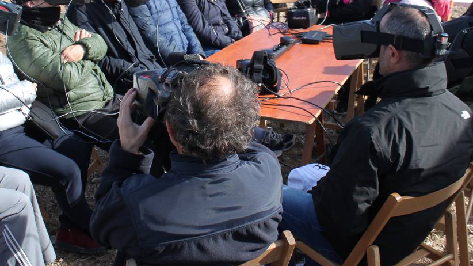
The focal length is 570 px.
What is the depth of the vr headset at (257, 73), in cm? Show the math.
Endpoints: (244, 59), (277, 93)
Actual span: about 24.9 cm
Span in the image = sqrt((277 - 244)^2 + (93 - 59)^2) = 47 px
Depth = focal length * actual span / span in the image = 570 * 24.9 / 47 = 302.0 cm
